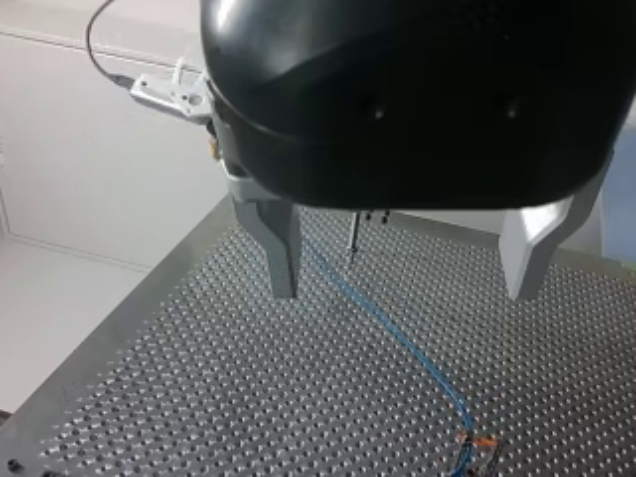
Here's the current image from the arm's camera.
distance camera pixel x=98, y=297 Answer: I'd say 1.889 meters.
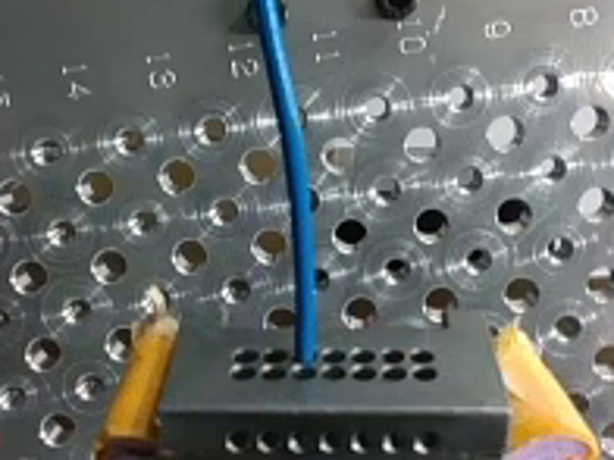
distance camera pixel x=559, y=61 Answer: I'd say 0.221 meters.
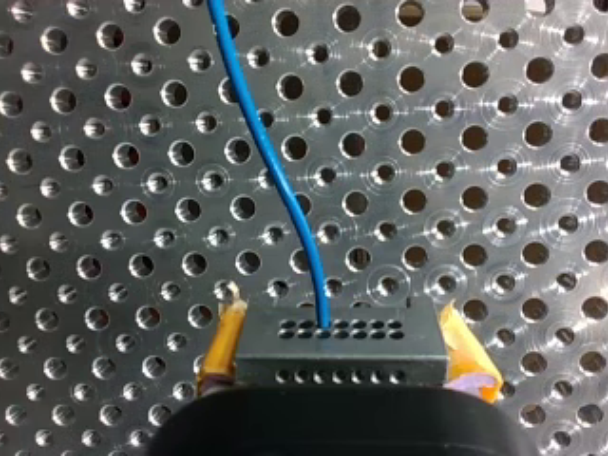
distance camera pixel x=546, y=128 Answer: I'd say 0.185 meters.
